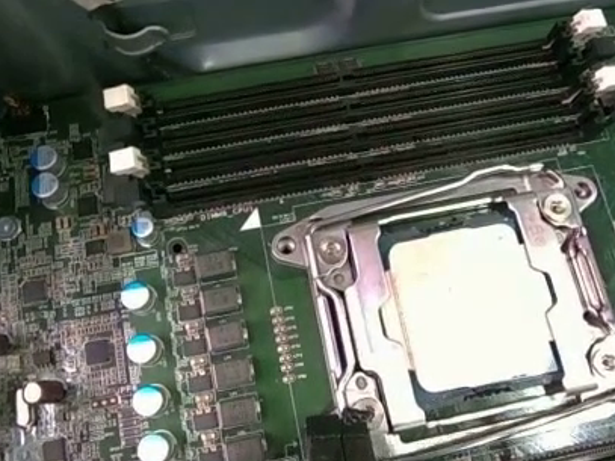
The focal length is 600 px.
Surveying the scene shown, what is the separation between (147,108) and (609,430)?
16.1 cm

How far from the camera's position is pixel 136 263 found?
178 millimetres

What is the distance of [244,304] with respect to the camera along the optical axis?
6.92 inches

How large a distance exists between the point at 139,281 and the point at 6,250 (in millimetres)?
45

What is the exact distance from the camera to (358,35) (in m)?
0.195

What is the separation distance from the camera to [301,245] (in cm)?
17.9

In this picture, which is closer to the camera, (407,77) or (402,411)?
(402,411)

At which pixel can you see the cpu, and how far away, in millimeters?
[475, 301], 170 millimeters

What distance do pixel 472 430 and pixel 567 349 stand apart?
35 mm

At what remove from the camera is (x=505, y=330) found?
168 mm

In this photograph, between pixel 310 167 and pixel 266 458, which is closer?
pixel 266 458

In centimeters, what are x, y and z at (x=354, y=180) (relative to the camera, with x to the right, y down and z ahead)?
(1.4, -1.5, 18.6)

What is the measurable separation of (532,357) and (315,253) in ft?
0.219

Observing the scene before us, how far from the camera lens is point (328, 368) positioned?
0.559 ft

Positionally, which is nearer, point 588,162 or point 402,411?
point 402,411

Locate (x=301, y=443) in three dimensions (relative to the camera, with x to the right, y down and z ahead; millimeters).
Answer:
(-2, 58, 165)

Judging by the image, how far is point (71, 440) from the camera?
0.165 m

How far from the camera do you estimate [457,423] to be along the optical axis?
16.6 cm
